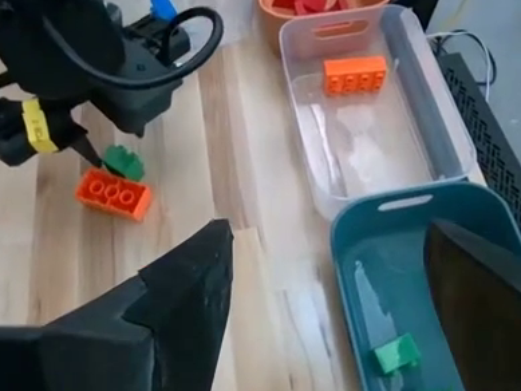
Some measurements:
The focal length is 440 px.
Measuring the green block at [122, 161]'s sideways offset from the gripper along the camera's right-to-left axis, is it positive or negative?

positive

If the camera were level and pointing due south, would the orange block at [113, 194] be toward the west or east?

east

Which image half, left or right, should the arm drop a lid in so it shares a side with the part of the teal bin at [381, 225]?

right

